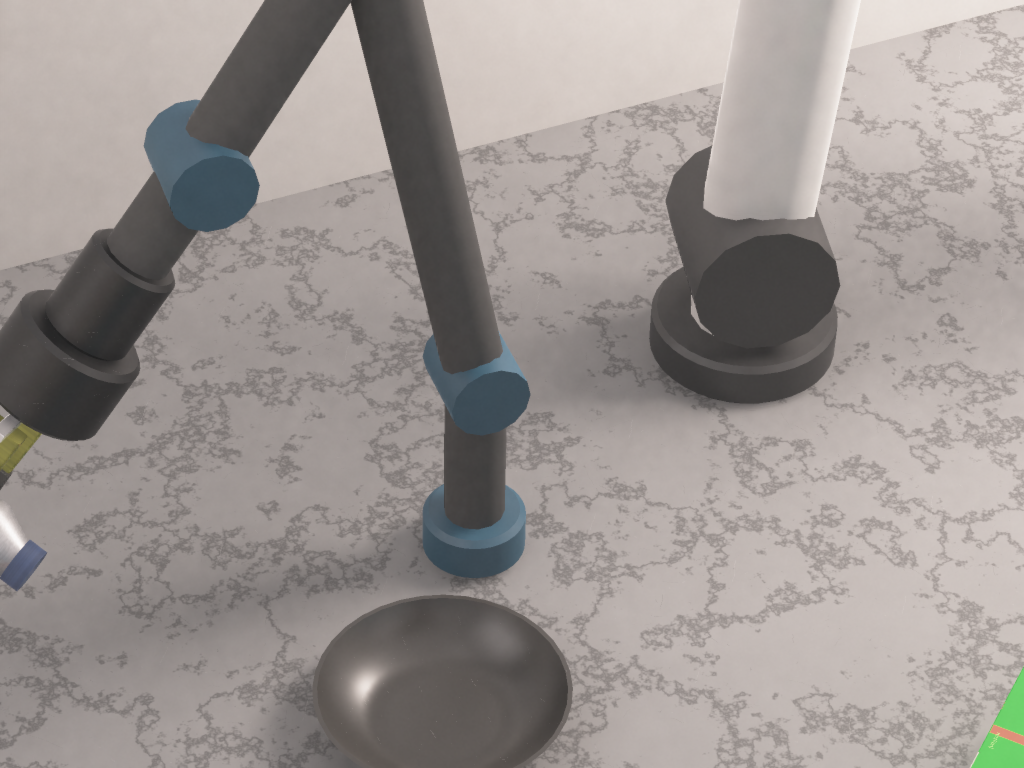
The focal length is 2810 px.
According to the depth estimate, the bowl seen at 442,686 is one hundred seventy-nine centimetres from the camera.
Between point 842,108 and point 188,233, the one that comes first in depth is point 188,233.
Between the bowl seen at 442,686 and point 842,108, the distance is seventy-one centimetres.
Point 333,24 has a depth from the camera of one hundred fifty-six centimetres.
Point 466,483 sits one hundred eighty-three centimetres from the camera.
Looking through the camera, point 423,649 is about one hundred eighty-one centimetres away.
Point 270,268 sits two hundred eleven centimetres from the camera.
